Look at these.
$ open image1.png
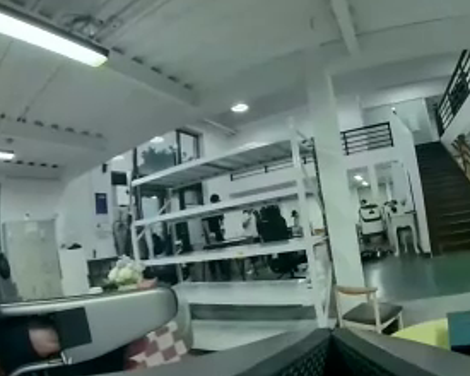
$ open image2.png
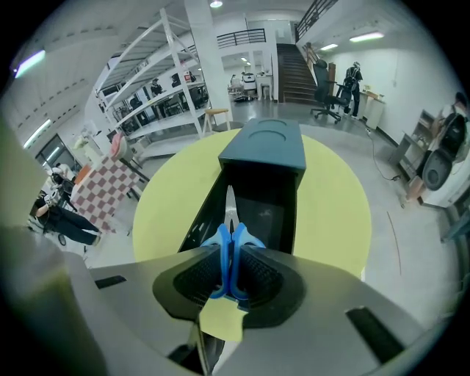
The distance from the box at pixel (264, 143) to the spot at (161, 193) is 0.9ft.
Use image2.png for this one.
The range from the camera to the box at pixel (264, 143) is 0.6ft.
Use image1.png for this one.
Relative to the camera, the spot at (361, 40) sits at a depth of 6.5ft.
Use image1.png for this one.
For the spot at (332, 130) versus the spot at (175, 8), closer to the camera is the spot at (175, 8).
